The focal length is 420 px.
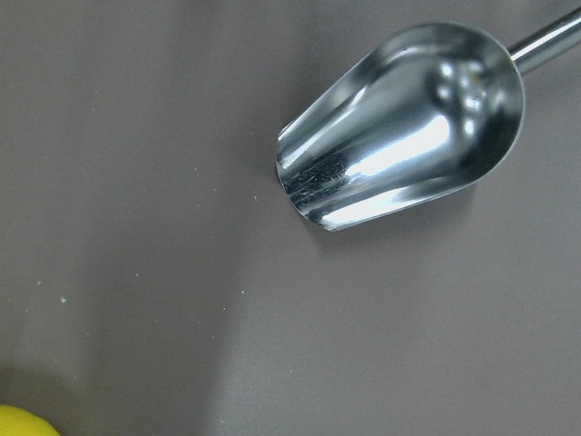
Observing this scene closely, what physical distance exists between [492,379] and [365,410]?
8.7cm

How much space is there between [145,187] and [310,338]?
148 mm

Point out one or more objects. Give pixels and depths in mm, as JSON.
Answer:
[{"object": "steel scoop", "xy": [408, 126], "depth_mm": 260}]

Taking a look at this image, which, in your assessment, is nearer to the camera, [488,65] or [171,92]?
[488,65]

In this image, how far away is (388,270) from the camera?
0.279 metres

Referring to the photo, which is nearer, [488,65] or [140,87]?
[488,65]

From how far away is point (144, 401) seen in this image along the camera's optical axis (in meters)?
0.278

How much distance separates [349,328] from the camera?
10.97 inches

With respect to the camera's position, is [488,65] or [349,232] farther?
[349,232]

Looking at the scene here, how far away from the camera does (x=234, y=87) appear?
27.8 cm

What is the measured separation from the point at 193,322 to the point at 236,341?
3.1 centimetres

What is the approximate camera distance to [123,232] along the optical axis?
0.911ft

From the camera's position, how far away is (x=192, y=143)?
278 millimetres

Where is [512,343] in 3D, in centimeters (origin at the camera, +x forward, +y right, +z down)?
(27.9, 14.7, 8.5)

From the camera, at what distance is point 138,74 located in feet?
0.911

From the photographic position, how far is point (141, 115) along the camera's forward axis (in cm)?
27.8

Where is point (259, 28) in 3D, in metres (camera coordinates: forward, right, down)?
(0.279, -0.022, -0.125)

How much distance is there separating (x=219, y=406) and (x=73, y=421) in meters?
0.098
